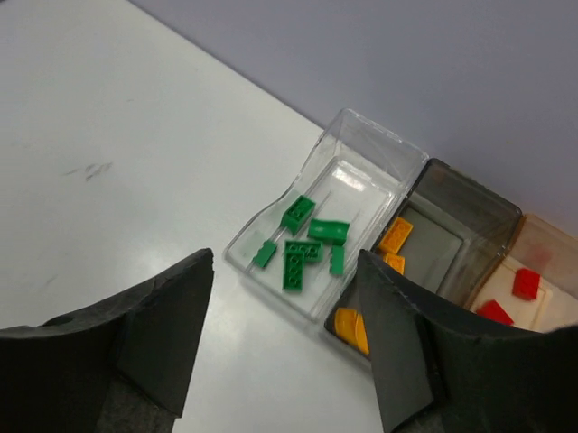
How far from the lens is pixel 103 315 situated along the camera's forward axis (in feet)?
0.261

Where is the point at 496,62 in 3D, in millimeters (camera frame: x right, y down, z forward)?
(119, -90, 208)

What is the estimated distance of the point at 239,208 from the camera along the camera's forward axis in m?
0.321

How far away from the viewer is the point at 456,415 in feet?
0.210

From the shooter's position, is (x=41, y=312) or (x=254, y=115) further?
(x=254, y=115)

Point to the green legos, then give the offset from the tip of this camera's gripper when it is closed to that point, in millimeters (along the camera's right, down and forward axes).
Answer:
[307, 244], offset (15, 6, 150)

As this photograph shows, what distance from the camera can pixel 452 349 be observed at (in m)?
0.060

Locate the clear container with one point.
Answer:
(361, 126)

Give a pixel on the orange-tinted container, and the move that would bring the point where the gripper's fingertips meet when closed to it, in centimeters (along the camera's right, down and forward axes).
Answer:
[542,235], offset (19.6, -0.2, 12.3)

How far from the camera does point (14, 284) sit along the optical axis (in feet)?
0.921

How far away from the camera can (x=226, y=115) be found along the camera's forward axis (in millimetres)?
361

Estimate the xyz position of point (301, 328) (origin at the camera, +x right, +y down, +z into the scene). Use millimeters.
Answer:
(4, 91, 284)

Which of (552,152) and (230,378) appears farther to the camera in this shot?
(230,378)

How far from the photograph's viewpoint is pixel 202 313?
0.135m

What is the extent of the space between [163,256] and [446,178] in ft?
0.794

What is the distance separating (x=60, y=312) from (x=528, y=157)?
0.365 m

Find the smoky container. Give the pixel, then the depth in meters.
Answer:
[470, 194], 0.284 meters

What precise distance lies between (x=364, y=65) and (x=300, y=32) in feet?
0.203

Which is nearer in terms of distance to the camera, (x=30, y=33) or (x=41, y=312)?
(x=41, y=312)

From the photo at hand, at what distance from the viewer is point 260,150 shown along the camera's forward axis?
347 millimetres

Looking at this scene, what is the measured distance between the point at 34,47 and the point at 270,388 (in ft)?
1.384
